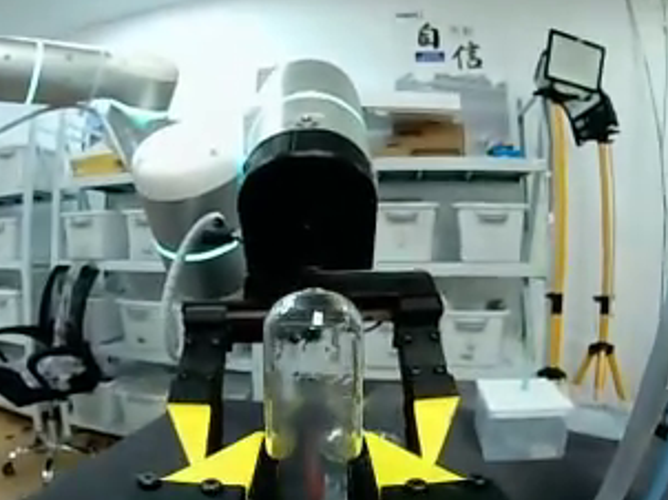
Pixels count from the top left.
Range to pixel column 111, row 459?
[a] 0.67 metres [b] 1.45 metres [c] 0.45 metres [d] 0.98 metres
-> [c]
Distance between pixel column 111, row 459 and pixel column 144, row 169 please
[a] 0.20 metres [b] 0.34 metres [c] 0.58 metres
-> [b]
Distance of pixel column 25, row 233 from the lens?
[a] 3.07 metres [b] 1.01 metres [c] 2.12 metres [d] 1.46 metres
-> [c]
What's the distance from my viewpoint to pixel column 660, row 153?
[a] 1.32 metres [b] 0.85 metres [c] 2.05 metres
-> [c]
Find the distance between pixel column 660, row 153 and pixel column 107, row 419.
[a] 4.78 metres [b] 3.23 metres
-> [b]
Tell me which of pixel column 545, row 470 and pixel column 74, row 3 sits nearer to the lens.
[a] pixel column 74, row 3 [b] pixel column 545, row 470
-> [b]
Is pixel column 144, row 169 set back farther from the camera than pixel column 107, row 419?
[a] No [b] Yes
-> [a]
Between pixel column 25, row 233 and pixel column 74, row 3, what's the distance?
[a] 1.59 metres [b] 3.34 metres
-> [a]
